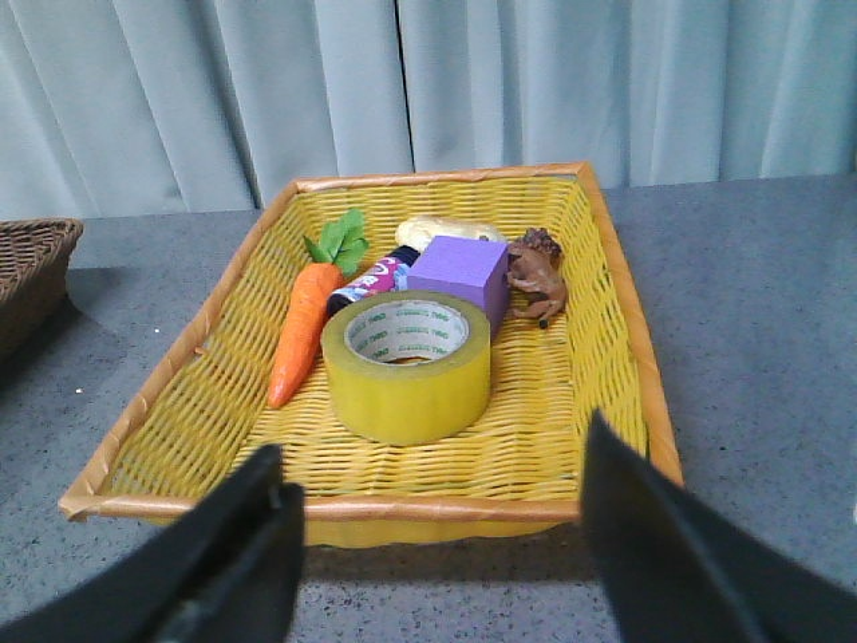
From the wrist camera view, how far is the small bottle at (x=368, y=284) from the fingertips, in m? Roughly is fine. 0.39 meters
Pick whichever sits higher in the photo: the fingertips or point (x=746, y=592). The fingertips
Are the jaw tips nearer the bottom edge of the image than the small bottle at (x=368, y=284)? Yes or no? Yes
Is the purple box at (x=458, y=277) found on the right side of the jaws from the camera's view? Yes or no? Yes
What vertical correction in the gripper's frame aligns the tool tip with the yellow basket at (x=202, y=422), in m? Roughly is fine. Down by 0.14 meters
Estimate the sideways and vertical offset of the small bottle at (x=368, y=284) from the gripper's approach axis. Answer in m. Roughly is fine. Left by 0.05 meters, down by 0.09 meters
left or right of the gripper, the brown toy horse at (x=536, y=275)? Right
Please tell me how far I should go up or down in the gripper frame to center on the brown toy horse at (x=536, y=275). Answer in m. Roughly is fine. Down by 0.09 meters
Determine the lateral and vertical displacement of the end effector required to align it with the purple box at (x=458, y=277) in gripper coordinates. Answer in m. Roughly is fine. Right by 0.02 meters, down by 0.08 meters
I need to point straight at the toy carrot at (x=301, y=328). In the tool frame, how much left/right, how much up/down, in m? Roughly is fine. Left by 0.10 meters, down by 0.12 meters
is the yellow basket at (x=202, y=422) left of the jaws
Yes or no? Yes
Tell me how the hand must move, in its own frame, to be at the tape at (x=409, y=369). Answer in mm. Left by 14 millimeters, down by 103 millimeters, forward by 259 millimeters
